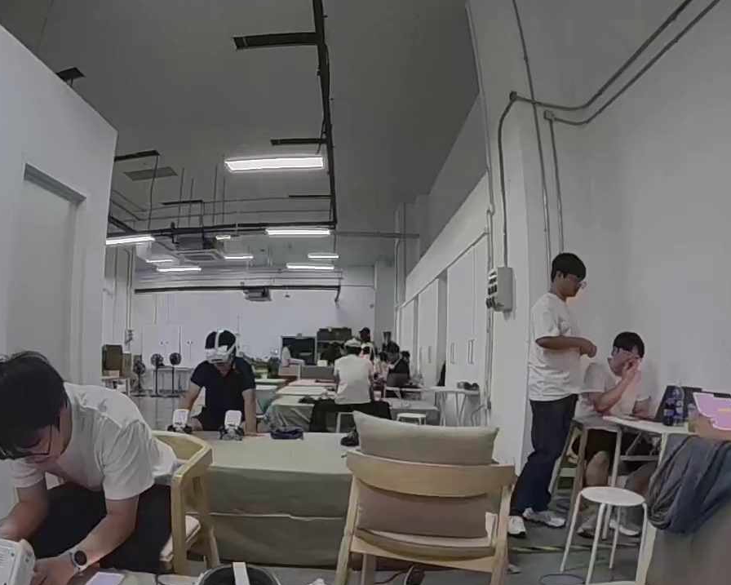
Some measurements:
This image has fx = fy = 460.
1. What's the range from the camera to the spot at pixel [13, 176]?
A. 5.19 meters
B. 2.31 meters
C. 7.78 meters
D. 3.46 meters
B
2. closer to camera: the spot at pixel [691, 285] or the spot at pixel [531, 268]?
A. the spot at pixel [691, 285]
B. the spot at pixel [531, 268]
A
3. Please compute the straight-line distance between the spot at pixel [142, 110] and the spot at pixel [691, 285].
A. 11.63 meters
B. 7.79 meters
B
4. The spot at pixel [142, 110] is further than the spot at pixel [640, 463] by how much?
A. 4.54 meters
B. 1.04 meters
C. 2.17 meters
A
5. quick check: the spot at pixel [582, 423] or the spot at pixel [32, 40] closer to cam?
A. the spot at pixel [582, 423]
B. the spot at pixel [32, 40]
A
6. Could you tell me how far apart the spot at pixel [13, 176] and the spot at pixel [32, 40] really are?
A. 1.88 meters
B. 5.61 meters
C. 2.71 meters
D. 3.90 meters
D
